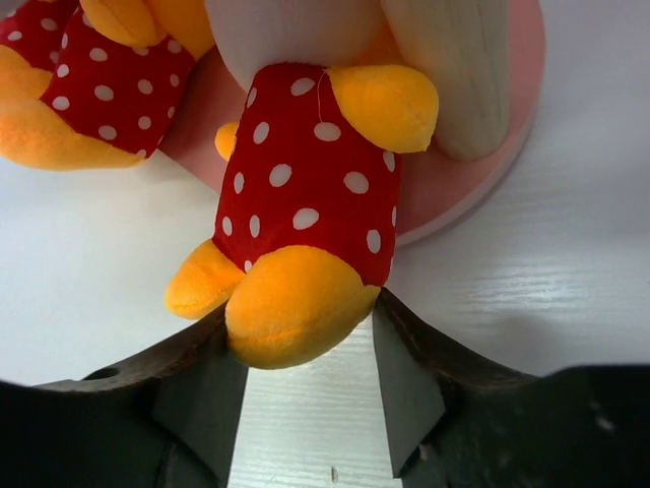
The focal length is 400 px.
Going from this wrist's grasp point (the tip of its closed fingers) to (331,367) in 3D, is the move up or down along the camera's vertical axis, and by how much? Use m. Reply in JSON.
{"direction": "down", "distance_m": 0.043}

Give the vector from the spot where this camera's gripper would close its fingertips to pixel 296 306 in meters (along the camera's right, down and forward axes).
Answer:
(-0.003, -0.003, -0.042)

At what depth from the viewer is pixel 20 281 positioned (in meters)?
0.342

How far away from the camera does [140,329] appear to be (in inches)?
10.65

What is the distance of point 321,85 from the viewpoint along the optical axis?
0.125m

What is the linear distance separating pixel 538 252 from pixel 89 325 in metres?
0.298

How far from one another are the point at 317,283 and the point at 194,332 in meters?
0.035

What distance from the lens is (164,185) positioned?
0.287 meters

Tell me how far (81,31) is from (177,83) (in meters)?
0.049

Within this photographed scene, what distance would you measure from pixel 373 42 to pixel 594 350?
0.481 feet

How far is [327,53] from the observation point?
12.2 centimetres

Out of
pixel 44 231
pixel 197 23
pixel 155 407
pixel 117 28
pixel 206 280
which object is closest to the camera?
pixel 155 407

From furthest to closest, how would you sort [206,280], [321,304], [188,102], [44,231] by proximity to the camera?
[44,231], [188,102], [206,280], [321,304]

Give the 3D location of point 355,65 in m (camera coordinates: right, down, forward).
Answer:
(0.009, -0.056, 0.123)

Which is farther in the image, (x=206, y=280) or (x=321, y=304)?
(x=206, y=280)

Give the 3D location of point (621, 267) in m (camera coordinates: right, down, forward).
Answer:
(0.121, 0.009, 0.163)

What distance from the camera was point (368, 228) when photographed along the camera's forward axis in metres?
0.123

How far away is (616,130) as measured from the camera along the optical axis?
0.567ft

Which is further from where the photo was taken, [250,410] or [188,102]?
[188,102]

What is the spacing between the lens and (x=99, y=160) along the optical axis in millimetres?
207

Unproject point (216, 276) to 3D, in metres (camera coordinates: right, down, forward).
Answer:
(-0.042, 0.011, 0.152)

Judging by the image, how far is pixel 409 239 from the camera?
18.6 centimetres

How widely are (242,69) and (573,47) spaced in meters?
0.156

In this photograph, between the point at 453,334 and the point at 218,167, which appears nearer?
the point at 453,334

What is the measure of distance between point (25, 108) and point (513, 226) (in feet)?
0.778

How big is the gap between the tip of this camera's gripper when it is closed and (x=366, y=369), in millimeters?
70

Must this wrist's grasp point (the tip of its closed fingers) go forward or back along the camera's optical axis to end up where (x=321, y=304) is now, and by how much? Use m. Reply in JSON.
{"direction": "back", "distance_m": 0.039}
